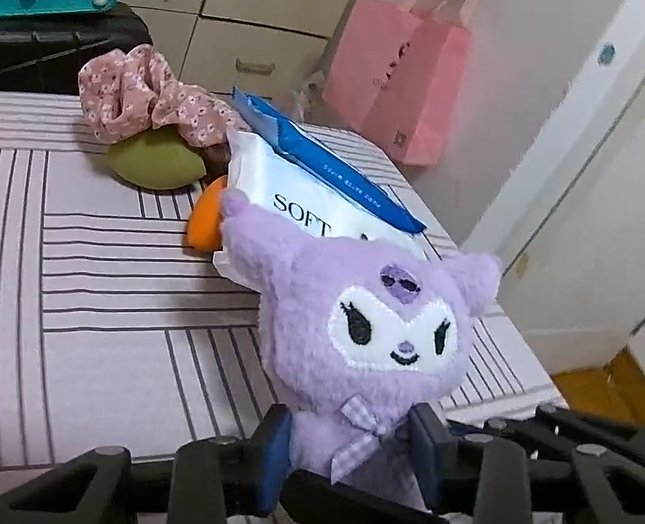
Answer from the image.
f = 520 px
The image puts pixel column 436, row 107 at a depth of 0.853 meters.
When pixel column 12, row 34 and pixel column 99, row 188 are compared by camera distance, the farther is pixel column 12, row 34.
The distance between the lens and pixel column 199, row 61 is 1.101 meters.
In camera coordinates, pixel column 345, row 226 has a depth of 0.260 meters.
The distance between the camera and pixel column 442, row 47 comes out to 0.802 meters.
A straight line from pixel column 442, row 47 to pixel column 12, row 34 would be 0.702 meters long.
The real-world distance between pixel column 99, row 188 and pixel column 199, row 61 is approximately 0.942 meters.
Pixel column 93, row 166 appears at a camera distance of 0.283 meters.
